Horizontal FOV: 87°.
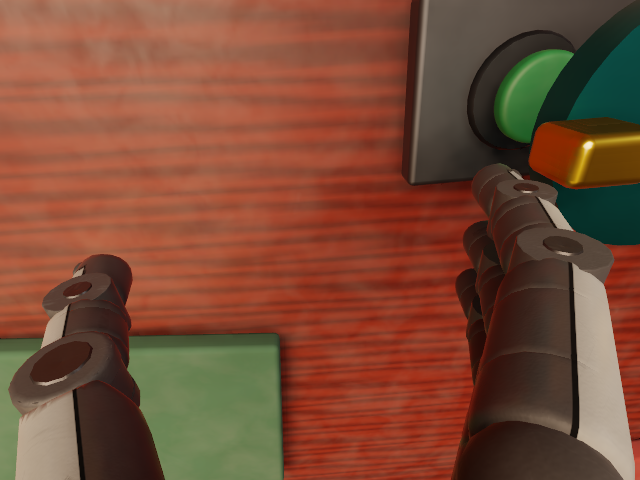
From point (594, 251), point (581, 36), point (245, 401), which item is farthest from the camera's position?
point (245, 401)

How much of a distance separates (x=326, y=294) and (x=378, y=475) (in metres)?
0.364

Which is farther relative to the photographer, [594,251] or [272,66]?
[272,66]

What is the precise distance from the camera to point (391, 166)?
0.269 m

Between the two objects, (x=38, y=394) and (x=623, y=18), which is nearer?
(x=38, y=394)

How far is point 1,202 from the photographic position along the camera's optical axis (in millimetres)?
263

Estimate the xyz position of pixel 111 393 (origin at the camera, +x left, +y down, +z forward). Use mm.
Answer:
(46, 34, 75)

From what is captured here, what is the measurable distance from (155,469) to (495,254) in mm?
109

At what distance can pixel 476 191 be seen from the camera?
11.9cm

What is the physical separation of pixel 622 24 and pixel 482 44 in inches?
4.10

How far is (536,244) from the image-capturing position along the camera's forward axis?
0.073 m

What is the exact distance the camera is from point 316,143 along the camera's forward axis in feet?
0.839

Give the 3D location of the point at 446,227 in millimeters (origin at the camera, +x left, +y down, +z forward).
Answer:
(-112, -11, 300)

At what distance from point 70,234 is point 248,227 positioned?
5.76 inches

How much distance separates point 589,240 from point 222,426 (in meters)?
0.413

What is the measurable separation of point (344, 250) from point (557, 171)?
204mm

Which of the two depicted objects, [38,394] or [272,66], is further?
[272,66]

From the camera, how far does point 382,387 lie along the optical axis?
1.337ft

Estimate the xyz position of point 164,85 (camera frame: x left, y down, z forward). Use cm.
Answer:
(10.6, -10.5, 23.0)

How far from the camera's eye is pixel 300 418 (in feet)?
1.404

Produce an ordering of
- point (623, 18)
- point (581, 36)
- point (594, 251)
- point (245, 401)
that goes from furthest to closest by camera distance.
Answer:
point (245, 401), point (581, 36), point (623, 18), point (594, 251)

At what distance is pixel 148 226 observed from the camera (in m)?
0.281

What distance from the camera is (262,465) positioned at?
0.431 metres
